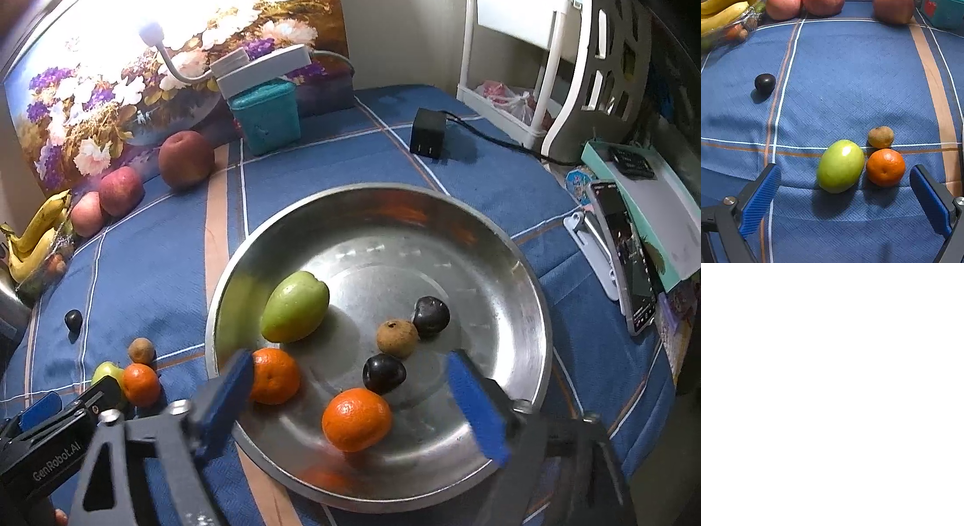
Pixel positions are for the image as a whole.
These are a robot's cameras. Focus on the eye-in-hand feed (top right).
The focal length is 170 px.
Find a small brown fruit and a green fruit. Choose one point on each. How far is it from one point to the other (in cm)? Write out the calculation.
Small brown fruit: pixel (881, 137), depth ≈ 16.2 cm
Green fruit: pixel (841, 166), depth ≈ 13.7 cm
Gap in the image plane ≈ 4.4 cm
Depth gap = 16.2 − 13.7 = 2.5 cm
Straight-line distance = √(gap in the image plane² + depth gap²) = √(4.4² + 2.5²) = 5.1 cm
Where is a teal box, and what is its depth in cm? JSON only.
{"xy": [945, 5], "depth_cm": 22.2}
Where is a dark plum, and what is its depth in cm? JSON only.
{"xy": [765, 84], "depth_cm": 19.6}
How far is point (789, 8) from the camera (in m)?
0.25
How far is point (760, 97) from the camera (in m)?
0.21
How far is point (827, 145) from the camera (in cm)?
17.9
